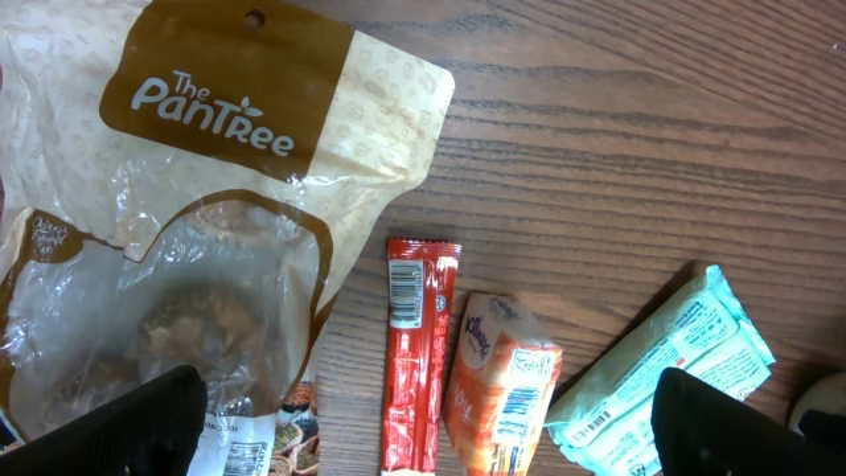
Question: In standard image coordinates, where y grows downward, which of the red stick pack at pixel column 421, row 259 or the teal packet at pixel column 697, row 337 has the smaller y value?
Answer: the red stick pack

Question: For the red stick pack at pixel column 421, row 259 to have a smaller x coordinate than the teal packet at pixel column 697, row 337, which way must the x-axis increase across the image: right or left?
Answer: right

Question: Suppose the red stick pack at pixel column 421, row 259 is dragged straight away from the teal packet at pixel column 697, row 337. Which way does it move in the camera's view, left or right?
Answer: left

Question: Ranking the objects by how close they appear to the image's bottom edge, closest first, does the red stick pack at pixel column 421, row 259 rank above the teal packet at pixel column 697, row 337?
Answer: no

